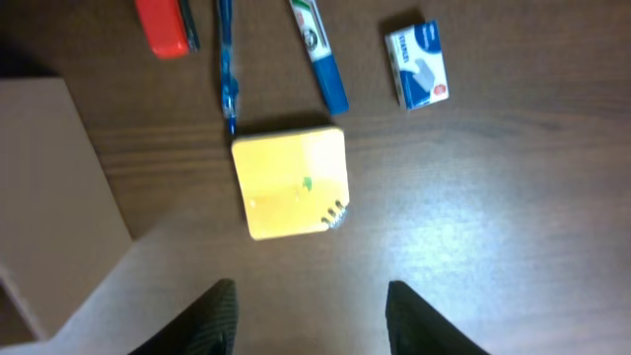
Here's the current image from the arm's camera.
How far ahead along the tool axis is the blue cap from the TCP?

15.1 centimetres

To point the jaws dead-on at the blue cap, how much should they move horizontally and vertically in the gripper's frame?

right 0.8 centimetres, up 4.9 centimetres

